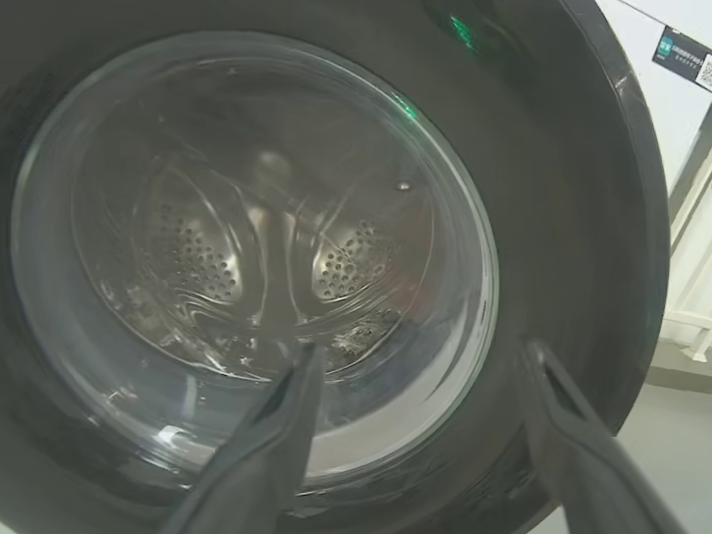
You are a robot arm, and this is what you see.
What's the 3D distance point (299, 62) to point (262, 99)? 3.7cm
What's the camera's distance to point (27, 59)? 27.6cm
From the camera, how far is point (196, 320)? 40.0cm
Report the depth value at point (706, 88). 34.3cm
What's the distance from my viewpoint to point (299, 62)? 30.3cm
